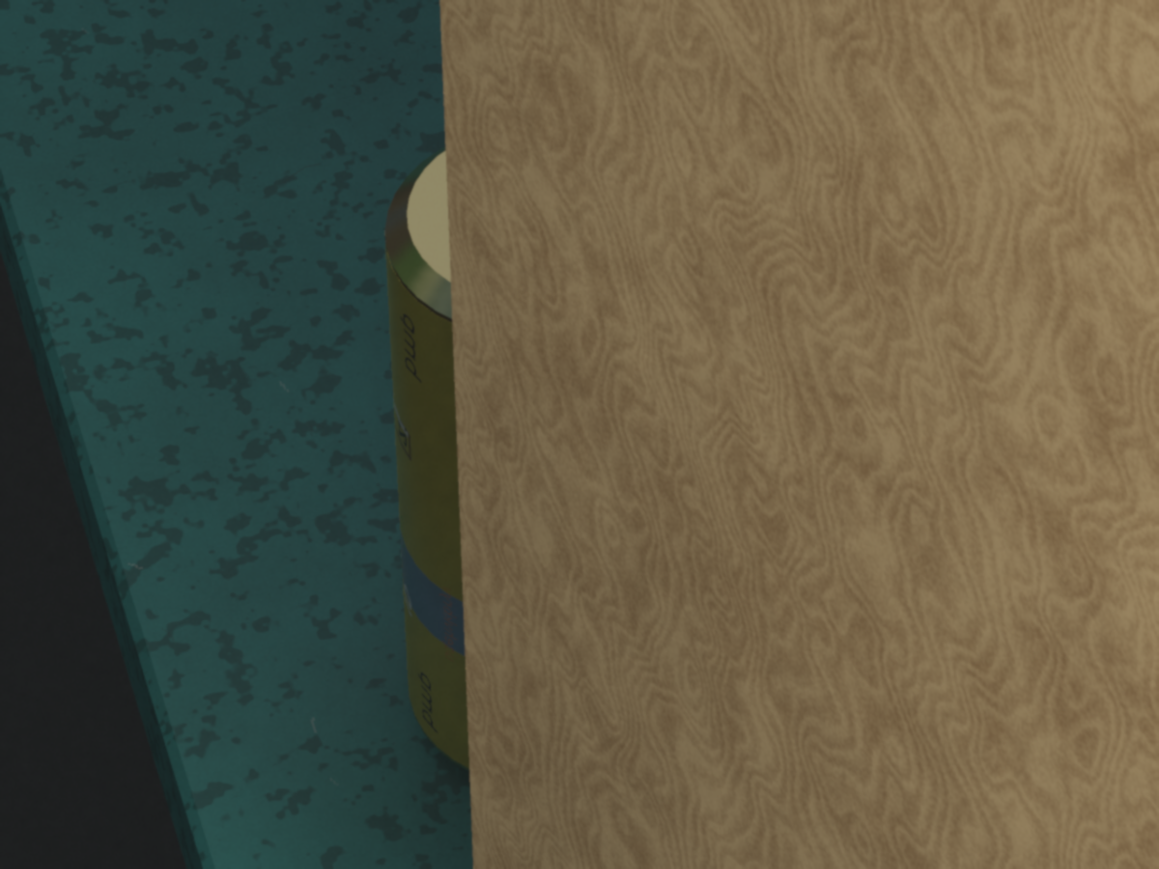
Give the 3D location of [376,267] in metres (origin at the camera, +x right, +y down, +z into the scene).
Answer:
(-0.043, -0.035, 1.080)

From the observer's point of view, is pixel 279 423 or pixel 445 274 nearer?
pixel 445 274

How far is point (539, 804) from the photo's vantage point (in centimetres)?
76.3

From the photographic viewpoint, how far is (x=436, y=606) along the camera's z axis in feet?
3.126

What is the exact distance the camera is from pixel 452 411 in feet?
2.976

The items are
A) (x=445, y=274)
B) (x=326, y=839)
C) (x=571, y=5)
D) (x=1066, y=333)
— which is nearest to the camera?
(x=1066, y=333)

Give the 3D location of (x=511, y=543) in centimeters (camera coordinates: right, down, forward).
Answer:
(-1.0, 1.6, 72.9)

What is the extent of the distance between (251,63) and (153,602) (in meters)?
0.157

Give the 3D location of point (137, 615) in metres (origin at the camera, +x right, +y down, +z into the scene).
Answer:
(-0.088, 0.036, 1.015)

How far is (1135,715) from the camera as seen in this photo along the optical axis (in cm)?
55.0

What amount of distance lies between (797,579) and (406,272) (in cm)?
27.6

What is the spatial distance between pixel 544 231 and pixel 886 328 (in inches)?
4.01

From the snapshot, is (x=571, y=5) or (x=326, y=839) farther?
(x=326, y=839)

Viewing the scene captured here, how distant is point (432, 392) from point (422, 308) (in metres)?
0.020

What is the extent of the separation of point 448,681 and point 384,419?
99 mm

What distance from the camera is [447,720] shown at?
3.200ft

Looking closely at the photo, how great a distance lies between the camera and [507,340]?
697 mm

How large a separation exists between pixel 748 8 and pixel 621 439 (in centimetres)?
10.6

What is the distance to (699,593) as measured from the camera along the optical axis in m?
0.664

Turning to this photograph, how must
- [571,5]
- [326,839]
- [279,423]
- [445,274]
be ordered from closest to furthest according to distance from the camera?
[571,5] < [445,274] < [326,839] < [279,423]

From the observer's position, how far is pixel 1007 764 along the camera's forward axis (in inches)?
23.18

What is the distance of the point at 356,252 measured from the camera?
1.083 m
